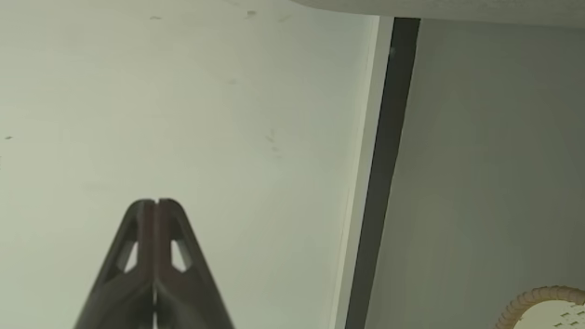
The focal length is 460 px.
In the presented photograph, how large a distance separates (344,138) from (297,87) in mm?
116

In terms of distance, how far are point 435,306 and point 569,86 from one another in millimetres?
355

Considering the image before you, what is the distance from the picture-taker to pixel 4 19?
51.9 centimetres

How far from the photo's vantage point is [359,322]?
883 mm

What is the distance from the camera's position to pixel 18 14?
523 mm

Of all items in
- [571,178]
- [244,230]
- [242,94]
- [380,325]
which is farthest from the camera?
[380,325]

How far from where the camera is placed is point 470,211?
2.218ft

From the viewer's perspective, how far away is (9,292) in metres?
0.631

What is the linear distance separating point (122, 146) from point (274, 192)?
0.831 feet

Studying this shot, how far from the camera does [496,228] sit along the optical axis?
64.0 centimetres

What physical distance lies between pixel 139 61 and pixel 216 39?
0.108 meters

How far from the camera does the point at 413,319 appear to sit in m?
0.782

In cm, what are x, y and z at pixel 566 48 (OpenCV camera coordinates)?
(27.4, -11.6, 55.0)

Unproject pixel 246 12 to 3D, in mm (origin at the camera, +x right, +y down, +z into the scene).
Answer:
(-62, -204, 635)

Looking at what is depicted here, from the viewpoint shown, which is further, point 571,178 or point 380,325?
point 380,325

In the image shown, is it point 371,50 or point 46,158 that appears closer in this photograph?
point 46,158

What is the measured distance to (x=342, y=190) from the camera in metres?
0.785

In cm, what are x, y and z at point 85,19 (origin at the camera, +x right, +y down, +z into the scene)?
(-26.3, -18.9, 55.7)

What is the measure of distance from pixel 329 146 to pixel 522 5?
0.505m

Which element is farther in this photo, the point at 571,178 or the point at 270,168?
the point at 270,168

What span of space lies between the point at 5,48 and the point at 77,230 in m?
0.282

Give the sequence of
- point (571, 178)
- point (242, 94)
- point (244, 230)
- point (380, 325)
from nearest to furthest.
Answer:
point (571, 178) → point (242, 94) → point (244, 230) → point (380, 325)

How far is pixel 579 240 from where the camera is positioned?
0.546 meters
